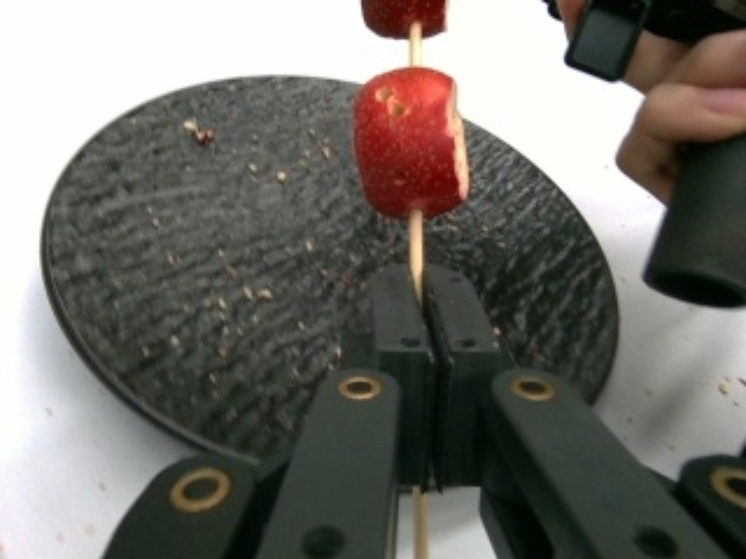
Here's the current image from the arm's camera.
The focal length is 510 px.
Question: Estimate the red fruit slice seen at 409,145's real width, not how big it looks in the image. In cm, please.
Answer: 2.1

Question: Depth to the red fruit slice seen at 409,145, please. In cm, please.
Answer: 9.2

